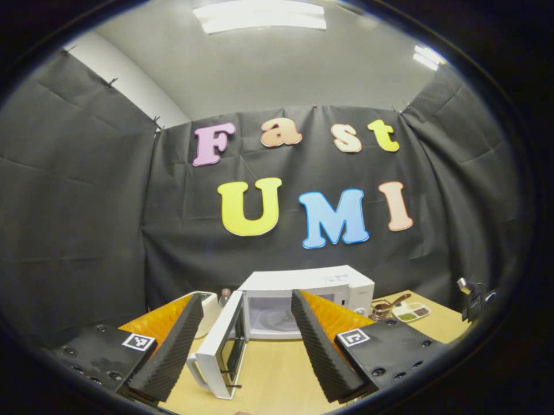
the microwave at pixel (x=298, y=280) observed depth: 62.3cm
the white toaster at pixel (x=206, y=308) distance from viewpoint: 60.1cm
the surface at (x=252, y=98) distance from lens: 229.3cm
